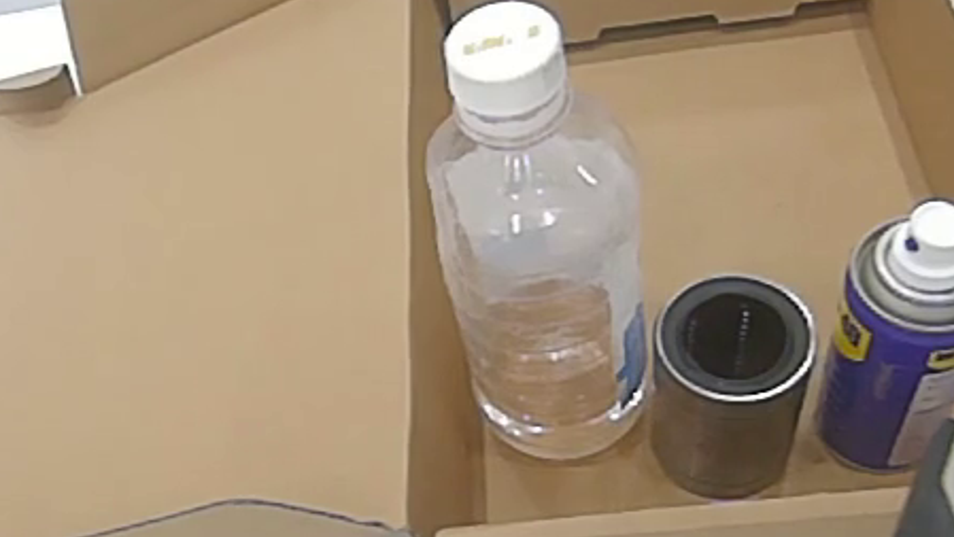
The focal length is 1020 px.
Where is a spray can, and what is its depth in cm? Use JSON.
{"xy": [921, 289], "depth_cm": 28.7}
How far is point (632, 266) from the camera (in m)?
0.326
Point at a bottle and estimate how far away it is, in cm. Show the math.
Position in the image: (534, 181)
Edge pixels: (438, 245), (638, 215)
Span in pixels = √((638 − 438)² + (245 − 215)²) = 202 px
Real span ≈ 6.1 cm
Depth = focal length × real span ÷ span in pixels = 1020 × 6.1 ÷ 202 = 30.8 cm
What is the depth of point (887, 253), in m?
0.291
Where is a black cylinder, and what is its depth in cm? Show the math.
Position in the image: (734, 351)
Edge pixels: (656, 382), (804, 392)
Span in pixels = √((804 − 656)² + (392 − 382)²) = 148 px
Real span ≈ 4.5 cm
Depth = focal length × real span ÷ span in pixels = 1020 × 4.5 ÷ 148 = 31.0 cm
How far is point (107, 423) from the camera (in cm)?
40.1
